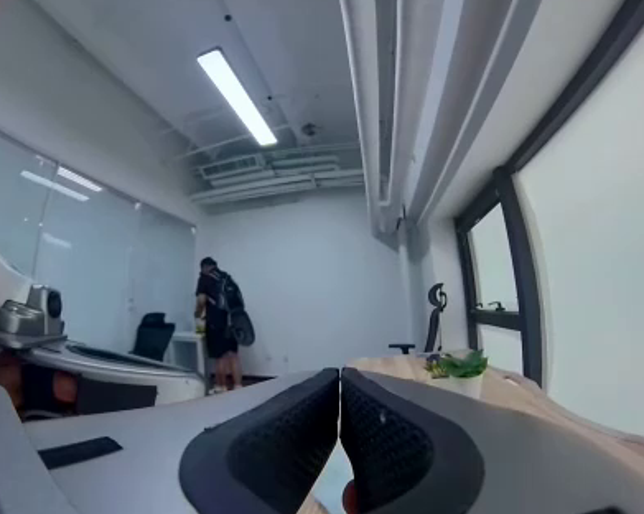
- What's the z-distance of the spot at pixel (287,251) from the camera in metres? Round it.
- 3.6 metres
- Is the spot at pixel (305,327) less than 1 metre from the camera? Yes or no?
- no
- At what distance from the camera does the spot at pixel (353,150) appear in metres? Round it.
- 3.2 metres
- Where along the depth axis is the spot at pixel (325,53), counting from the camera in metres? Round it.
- 2.0 metres
